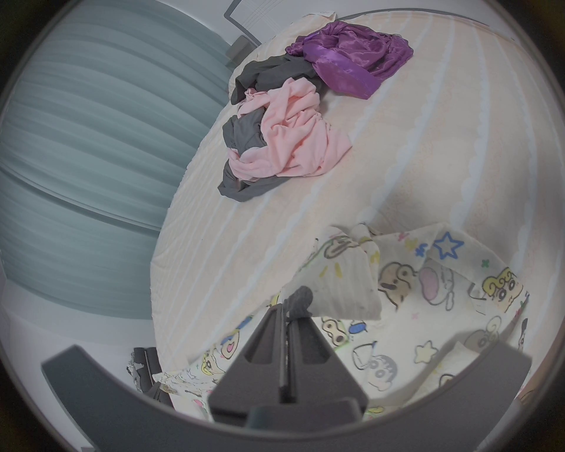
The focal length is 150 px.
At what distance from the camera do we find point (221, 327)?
246 millimetres

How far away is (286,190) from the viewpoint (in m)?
0.231

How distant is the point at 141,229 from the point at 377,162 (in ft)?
5.530

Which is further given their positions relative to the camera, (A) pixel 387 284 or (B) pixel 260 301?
(B) pixel 260 301

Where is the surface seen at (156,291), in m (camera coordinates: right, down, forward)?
(-0.759, 0.391, 0.718)

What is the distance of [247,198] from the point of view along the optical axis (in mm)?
286

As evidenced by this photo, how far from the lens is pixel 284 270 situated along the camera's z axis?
19.3cm

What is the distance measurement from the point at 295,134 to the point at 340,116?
0.102 metres

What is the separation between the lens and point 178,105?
0.808m

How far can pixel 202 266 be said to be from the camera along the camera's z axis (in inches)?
13.82

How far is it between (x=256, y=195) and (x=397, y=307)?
0.256 meters

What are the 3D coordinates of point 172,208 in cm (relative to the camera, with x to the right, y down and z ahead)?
(-71.6, -12.1, 86.0)

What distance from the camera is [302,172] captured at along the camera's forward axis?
189 millimetres

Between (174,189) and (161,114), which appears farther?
(174,189)

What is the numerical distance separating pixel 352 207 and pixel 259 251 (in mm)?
147

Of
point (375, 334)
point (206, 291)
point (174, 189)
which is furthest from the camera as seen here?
point (174, 189)

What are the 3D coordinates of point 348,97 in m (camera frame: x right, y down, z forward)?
(0.114, -0.220, 0.200)

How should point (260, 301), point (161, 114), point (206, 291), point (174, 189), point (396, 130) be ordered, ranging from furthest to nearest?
point (174, 189) → point (161, 114) → point (206, 291) → point (260, 301) → point (396, 130)

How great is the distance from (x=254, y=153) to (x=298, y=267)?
17.7 centimetres

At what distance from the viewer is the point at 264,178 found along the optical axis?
0.241 m

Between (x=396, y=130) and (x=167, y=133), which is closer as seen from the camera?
(x=396, y=130)

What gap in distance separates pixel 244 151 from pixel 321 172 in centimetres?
13.0

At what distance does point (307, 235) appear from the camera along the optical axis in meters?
0.187
